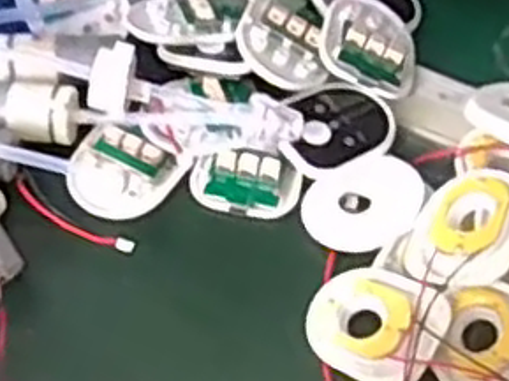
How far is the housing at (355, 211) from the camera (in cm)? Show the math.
Edge pixels: (300, 205), (423, 204)
Actual span ≈ 5.6 cm
Apparent span = sqrt((423 - 300)^2 + (205 - 204)^2) = 123 px
Focal length ≈ 1050 px
Distance from the camera = focal length * actual span / apparent span = 1050 * 5.6 / 123 = 47.8 cm
